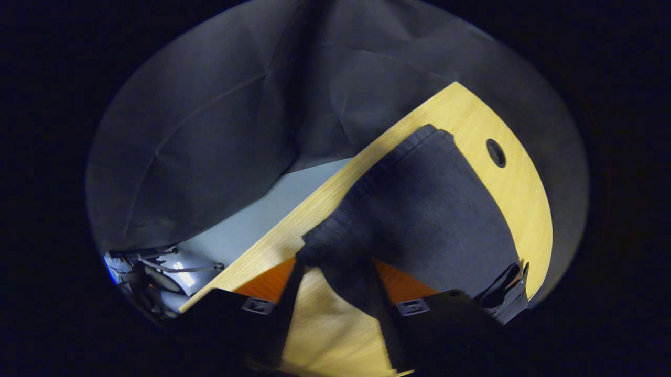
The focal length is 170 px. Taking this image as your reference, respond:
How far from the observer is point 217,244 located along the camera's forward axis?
0.907m

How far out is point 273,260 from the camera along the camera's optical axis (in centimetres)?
14.4

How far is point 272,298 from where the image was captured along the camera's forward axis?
0.217ft

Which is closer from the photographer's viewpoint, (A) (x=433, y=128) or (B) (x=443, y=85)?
(A) (x=433, y=128)

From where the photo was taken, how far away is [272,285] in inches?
3.18

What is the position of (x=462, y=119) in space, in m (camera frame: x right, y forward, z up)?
(0.209, 0.190, 0.135)

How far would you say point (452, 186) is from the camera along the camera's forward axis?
162mm

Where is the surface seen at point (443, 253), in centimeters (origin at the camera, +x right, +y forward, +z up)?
(12.5, 15.0, -7.9)

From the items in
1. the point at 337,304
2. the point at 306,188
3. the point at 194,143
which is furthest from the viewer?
the point at 306,188

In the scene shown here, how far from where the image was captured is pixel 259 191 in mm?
694

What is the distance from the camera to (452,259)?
14.9cm

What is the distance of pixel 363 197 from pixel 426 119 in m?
0.154

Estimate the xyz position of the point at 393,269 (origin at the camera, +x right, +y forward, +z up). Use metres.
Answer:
(0.043, 0.105, -0.064)

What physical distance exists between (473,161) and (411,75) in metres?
0.355

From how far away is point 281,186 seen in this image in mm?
876

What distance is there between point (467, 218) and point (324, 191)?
177 millimetres

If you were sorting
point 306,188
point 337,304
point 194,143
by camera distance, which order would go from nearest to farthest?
1. point 337,304
2. point 194,143
3. point 306,188

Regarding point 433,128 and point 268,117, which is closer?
point 433,128

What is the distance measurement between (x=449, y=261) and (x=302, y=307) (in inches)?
7.07

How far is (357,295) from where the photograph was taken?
0.131m

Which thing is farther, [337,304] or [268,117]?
[268,117]

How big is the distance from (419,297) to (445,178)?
0.153 m

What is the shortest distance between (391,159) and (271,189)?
82.6cm
